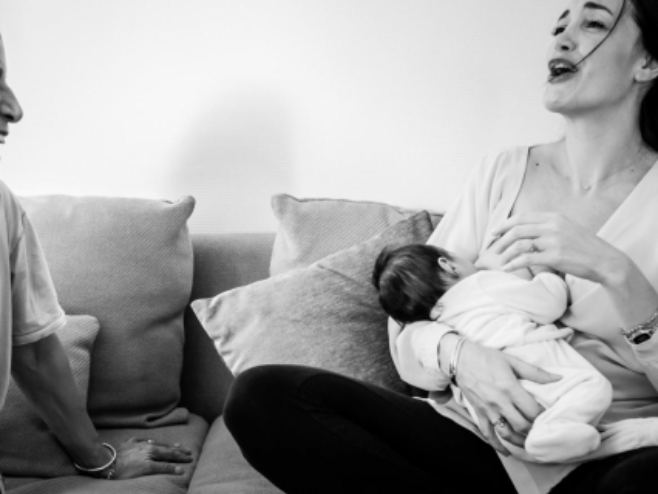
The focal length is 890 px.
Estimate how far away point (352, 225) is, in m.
2.061
